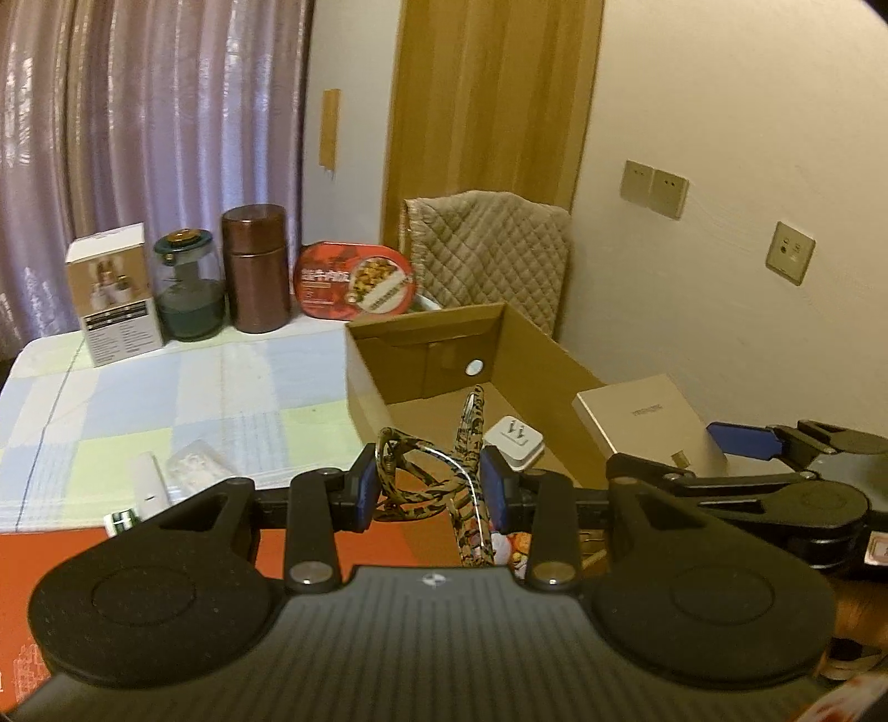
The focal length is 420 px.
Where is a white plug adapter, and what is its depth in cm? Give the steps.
Location: (514, 442)
Edge pixels: (495, 423), (536, 459)
Apparent size = sqrt((536 - 495)**2 + (459 - 423)**2) = 55 px
Real size ~ 6.3 cm
Depth = focal length * real size / apparent size = 420 * 6.3 / 55 = 48.1 cm
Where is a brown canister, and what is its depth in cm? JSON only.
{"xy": [258, 267], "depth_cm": 58.9}
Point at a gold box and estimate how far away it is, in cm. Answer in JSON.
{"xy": [644, 422], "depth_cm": 21.2}
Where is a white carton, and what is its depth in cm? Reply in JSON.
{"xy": [114, 295], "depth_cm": 47.4}
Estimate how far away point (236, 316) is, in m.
0.627
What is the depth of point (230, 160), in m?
1.170
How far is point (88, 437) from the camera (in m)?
0.391
